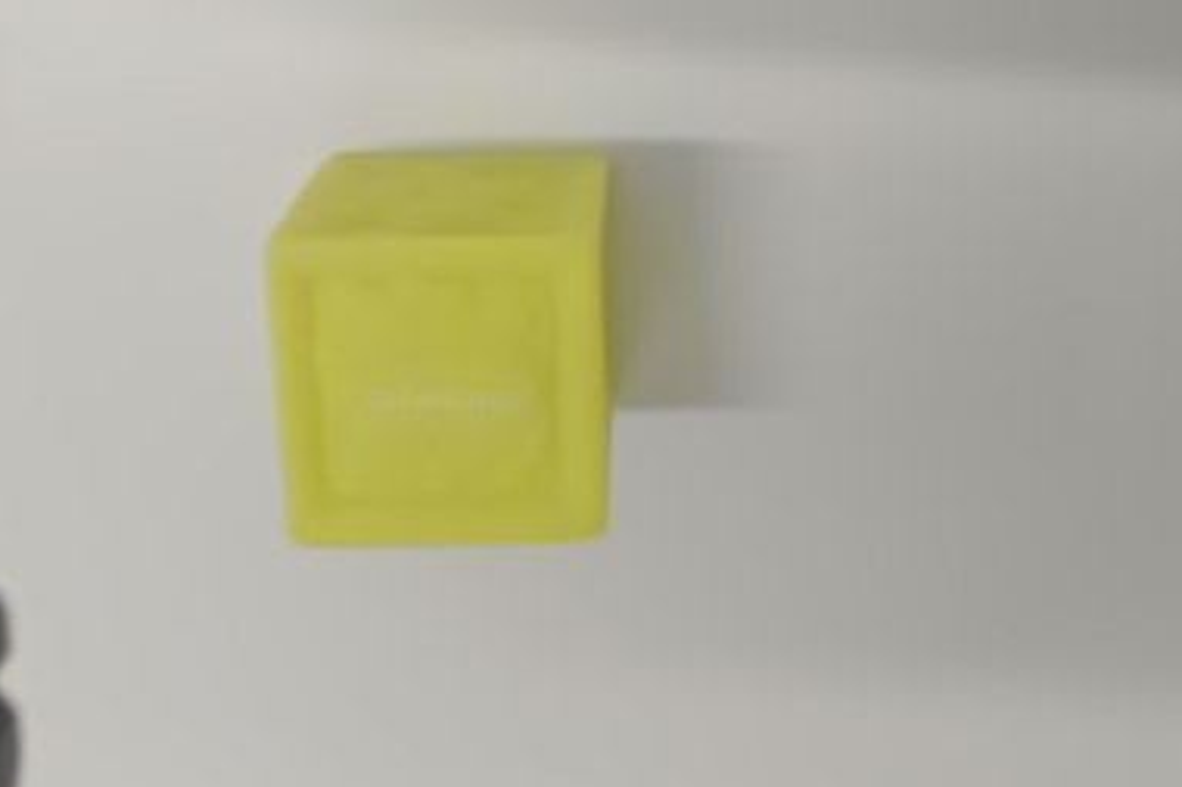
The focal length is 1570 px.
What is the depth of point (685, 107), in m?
0.296
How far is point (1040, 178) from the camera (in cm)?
29.9
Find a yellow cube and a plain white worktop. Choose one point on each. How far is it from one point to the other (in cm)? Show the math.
Yellow cube: pixel (446, 353), depth ≈ 25.2 cm
Plain white worktop: pixel (1118, 253), depth ≈ 30.2 cm
Gap across the image ≈ 12.3 cm
Depth gap = 30.2 - 25.2 = 5.0 cm
Total distance = sqrt(gap across the image^2 + depth gap^2) = sqrt(12.3^2 + 5.0^2) = 13.3 cm
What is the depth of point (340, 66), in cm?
29.5
